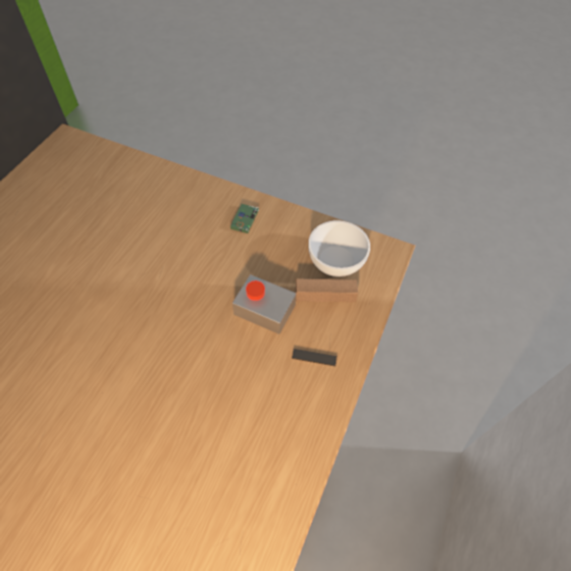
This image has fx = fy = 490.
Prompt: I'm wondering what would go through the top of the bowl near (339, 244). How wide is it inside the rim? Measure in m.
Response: 0.09

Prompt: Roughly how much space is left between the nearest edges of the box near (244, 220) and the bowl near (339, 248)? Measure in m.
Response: 0.11

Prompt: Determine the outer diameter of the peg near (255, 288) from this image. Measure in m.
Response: 0.03

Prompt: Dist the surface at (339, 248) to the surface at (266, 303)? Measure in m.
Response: 0.17

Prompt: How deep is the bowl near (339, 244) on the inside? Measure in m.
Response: 0.04

